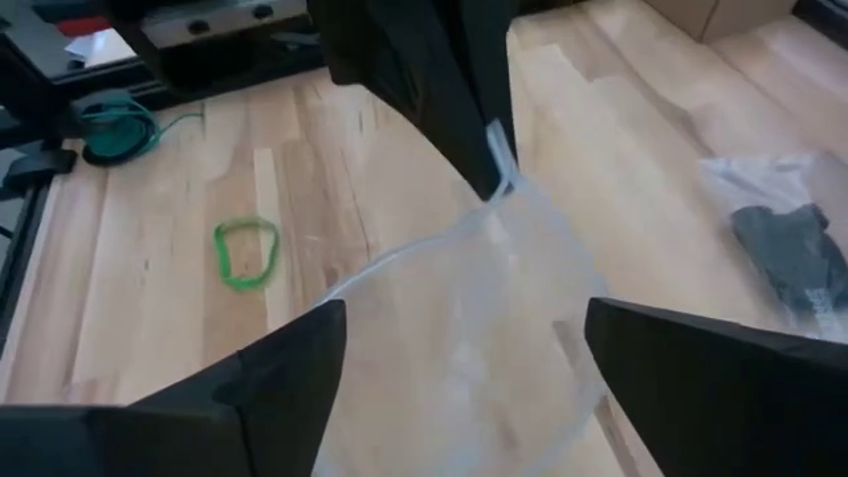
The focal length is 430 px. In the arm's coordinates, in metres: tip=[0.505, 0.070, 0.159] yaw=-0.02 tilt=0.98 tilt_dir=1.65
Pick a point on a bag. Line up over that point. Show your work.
Bag: pixel (472, 386)
Where the gripper would land: (485, 437)
Gap right in the image ≈ -0.006 m
Gap up in the image ≈ 0.028 m
Image right, in the arm's axes = (cos(yaw), sin(yaw)) = (cos(-0.02), sin(-0.02)) = (1.000, -0.020)
Image up, in the arm's axes = (-sin(yaw), cos(yaw)) = (0.020, 1.000)
Move = gap right * image right + gap up * image up = -0.006 * (1.000, -0.020) + 0.028 * (0.020, 1.000) = (-0.005, 0.028) m
Goal = tip + move = (0.505, 0.070) + (-0.005, 0.028) = (0.500, 0.098) m
Distance to move = sqrt((-0.005)^2 + 0.028^2) = 0.028 m
Lined up already (within 0.02 m)? 0.028 >= 0.02, so no
